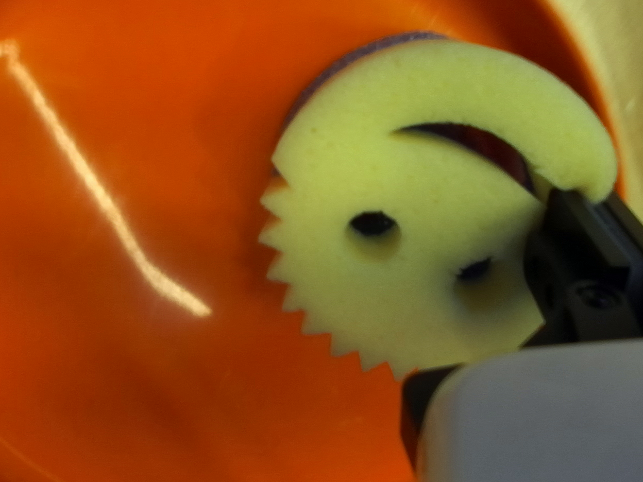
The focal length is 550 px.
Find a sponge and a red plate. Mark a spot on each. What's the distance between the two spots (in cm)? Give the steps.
Sponge: pixel (433, 200), depth ≈ 14.8 cm
Red plate: pixel (72, 64), depth ≈ 16.0 cm
Gap in the image plane ≈ 11.1 cm
Depth gap = 16.0 - 14.8 = 1.2 cm
Total distance = √(gap in the image plane² + depth gap²) = √(11.1² + 1.2²) = 11.2 cm
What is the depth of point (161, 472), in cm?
21.6
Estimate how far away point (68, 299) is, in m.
0.18
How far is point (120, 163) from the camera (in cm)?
17.3
